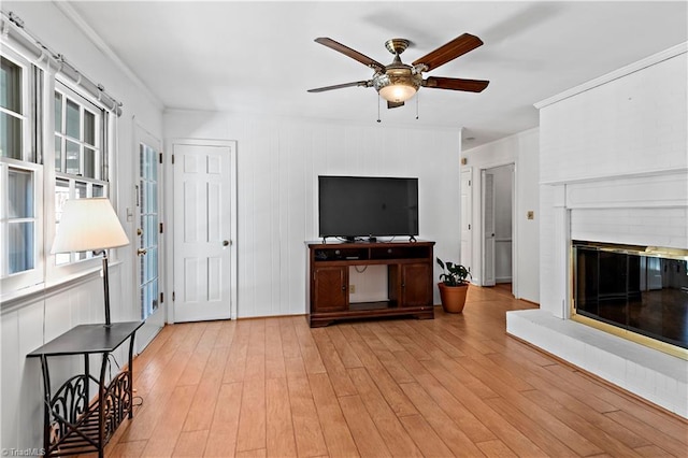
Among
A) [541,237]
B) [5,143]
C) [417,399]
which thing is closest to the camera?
[5,143]

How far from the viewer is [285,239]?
4598 millimetres

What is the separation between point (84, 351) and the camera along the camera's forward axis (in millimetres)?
1849

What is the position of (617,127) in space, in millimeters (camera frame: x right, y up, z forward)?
(2303, 855, 3160)

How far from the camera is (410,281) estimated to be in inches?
174

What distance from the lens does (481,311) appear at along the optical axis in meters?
4.84

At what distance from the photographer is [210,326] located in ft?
13.8

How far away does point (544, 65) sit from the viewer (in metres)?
3.02

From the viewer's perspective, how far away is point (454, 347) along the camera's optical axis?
138 inches

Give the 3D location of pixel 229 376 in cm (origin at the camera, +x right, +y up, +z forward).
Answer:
(-89, -114, 290)

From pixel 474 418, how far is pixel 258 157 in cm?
351

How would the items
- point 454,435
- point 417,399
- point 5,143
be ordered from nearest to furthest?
point 5,143
point 454,435
point 417,399

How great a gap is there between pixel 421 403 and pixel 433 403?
0.25ft

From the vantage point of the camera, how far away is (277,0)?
6.98 ft

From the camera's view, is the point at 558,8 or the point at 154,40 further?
the point at 154,40

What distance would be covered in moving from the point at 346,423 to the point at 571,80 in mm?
3352

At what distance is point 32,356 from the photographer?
1.78 meters

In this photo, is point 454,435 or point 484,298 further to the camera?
point 484,298

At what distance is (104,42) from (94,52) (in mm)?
109

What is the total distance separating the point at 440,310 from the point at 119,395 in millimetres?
3727

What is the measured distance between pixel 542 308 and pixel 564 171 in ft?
4.77

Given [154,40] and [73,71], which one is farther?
[154,40]

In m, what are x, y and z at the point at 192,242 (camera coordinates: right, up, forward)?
(-1.75, -0.16, 4.34)
